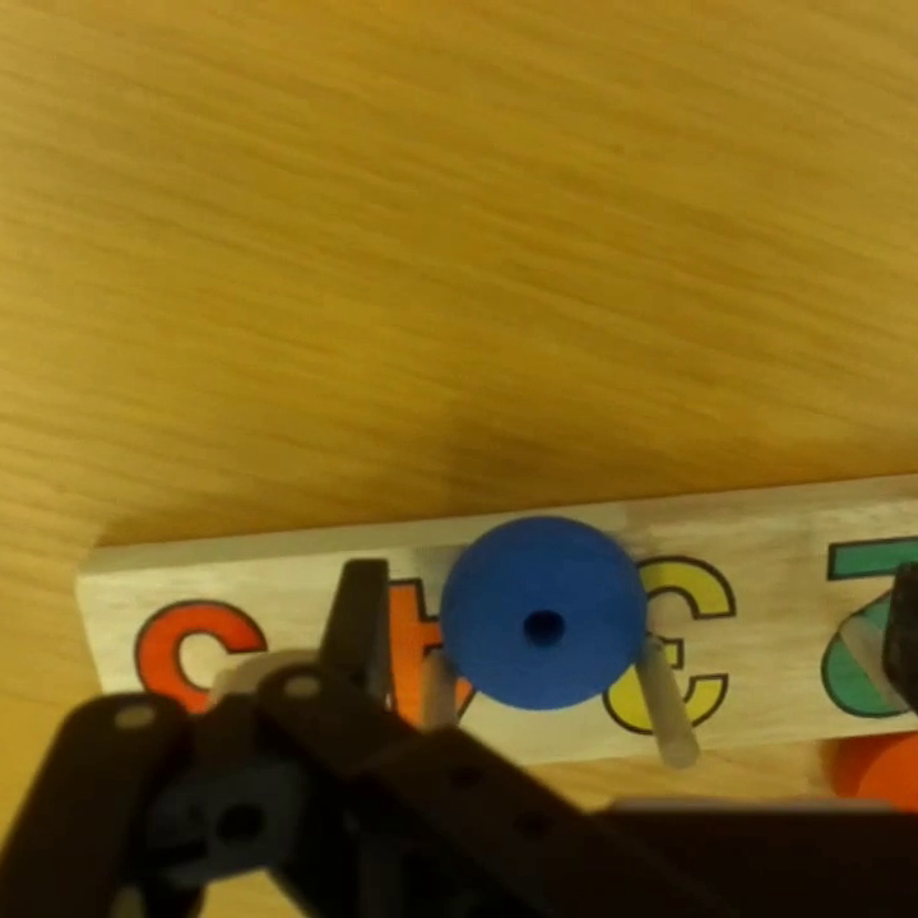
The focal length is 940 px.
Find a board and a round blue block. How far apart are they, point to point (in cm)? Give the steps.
Board: at (770, 562), depth ≈ 18.1 cm
Round blue block: at (543, 603), depth ≈ 17.0 cm
Gap across the image ≈ 4.5 cm
Depth gap = 18.1 − 17.0 = 1.1 cm
Straight-line distance = √(gap across the image² + depth gap²) = √(4.5² + 1.1²) = 4.6 cm
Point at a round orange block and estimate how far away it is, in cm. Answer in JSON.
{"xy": [895, 769], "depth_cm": 20.0}
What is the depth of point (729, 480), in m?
0.182
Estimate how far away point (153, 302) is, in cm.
16.6
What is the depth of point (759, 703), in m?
0.193
